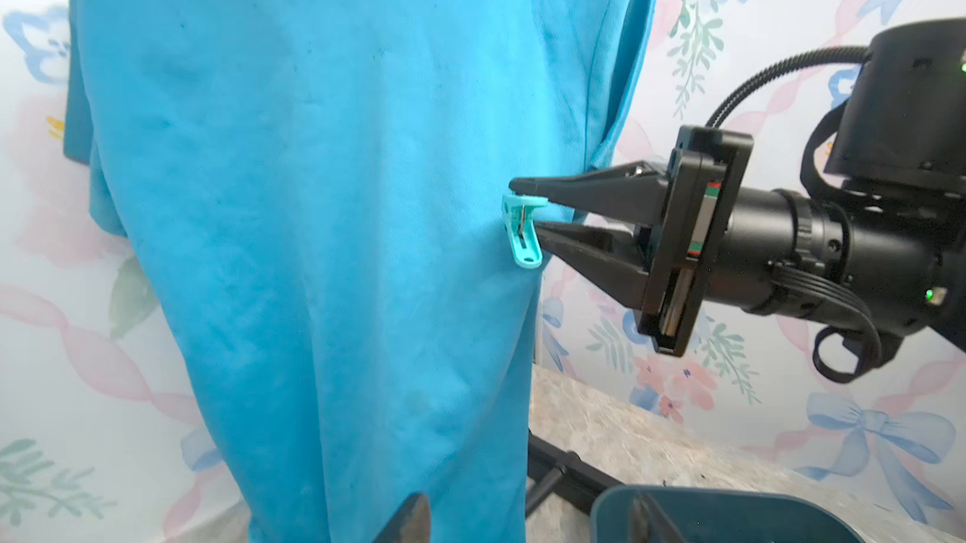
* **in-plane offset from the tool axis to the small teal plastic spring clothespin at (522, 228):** 4mm left, 21mm up.
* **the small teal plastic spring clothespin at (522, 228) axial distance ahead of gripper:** 127mm.
